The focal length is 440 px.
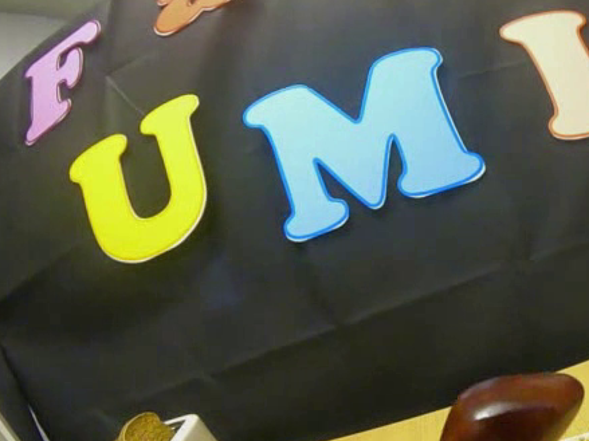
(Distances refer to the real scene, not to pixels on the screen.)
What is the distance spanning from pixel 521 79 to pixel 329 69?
1.076 feet

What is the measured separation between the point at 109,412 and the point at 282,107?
2.673 ft

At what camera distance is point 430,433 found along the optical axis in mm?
525

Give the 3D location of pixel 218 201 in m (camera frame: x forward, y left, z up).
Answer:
(0.794, 0.143, 0.043)

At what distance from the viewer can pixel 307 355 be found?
73.5 cm

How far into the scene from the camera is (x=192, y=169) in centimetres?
81.3

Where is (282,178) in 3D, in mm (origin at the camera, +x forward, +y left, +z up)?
(755, 24, 82)

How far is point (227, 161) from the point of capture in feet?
2.60

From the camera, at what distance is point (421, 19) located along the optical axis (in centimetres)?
69.4

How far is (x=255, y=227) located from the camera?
0.77 meters

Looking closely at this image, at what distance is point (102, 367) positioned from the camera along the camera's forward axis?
873mm

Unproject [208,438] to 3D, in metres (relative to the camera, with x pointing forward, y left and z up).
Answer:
(0.554, 0.152, -0.338)

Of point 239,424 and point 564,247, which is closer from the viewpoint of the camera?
point 564,247

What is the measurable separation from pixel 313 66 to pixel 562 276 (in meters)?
0.61

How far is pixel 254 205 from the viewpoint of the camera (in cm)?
77.1

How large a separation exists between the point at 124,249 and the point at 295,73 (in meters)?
0.50

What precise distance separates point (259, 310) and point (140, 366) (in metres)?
0.33

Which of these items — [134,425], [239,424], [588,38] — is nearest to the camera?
[134,425]

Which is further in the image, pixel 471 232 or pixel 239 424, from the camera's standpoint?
pixel 239 424

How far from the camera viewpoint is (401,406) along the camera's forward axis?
2.229 ft

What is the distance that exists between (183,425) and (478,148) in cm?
65.6

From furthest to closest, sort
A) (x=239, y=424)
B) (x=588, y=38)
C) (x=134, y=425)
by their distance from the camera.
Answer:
1. (x=239, y=424)
2. (x=588, y=38)
3. (x=134, y=425)
